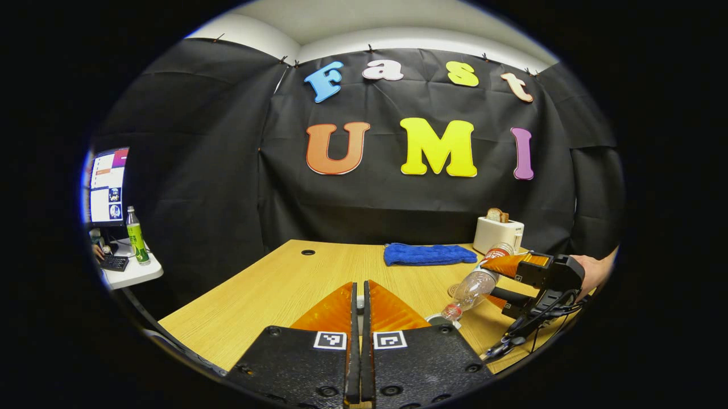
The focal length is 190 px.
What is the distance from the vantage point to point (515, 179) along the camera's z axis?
61.7cm

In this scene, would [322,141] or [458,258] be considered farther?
[322,141]

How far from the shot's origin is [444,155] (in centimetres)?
69.4

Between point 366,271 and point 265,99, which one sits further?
point 265,99

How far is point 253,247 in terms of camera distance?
795mm

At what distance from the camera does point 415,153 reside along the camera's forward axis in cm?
72.3

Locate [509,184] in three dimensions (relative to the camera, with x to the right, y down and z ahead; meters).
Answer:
(0.685, -0.132, 0.630)

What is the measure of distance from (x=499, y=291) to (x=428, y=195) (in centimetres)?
56.4

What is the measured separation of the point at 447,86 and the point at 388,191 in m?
0.72

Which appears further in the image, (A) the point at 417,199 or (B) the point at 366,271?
(A) the point at 417,199

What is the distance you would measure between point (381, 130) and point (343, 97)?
1.041 ft

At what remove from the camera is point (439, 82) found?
2.157 feet

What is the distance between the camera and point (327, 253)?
0.66 metres

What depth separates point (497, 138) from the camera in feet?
2.03

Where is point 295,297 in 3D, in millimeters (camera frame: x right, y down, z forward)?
(-152, 231, 352)

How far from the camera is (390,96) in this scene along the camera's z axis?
0.73 meters

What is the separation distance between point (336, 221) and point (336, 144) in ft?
1.32

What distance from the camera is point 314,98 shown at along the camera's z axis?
0.81 m

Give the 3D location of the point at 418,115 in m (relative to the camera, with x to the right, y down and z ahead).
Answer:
(0.264, -0.494, 0.705)

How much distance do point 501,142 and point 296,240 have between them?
3.781 feet

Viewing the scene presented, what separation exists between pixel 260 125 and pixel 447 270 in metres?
1.13
